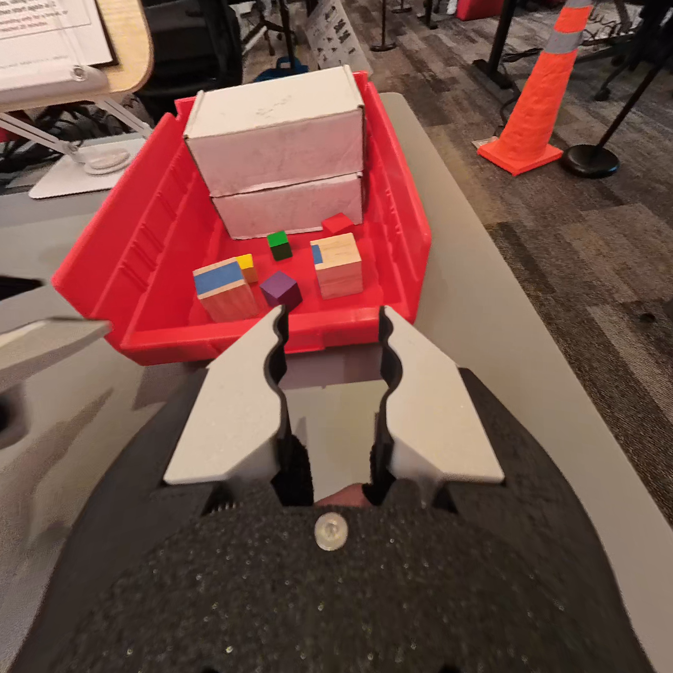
Along the viewing direction, how far away is the spot at (321, 476), in mm? Just the number. 185
How much distance lies between the spot at (143, 47) and the spot at (77, 349), point to point, in mm? Just the number. 381
Which one is less deep in the scene, the spot at (77, 349) or the spot at (164, 227)? spot at (77, 349)
Given the spot at (294, 286) and the spot at (291, 255), return the one farther from the camera. spot at (291, 255)
Distance from camera: which is greater, the spot at (143, 47) or the spot at (408, 510)? spot at (143, 47)
Find the real distance, not the image one, between the spot at (291, 255) and the spot at (408, 510). I need it in mm. Just the number. 281
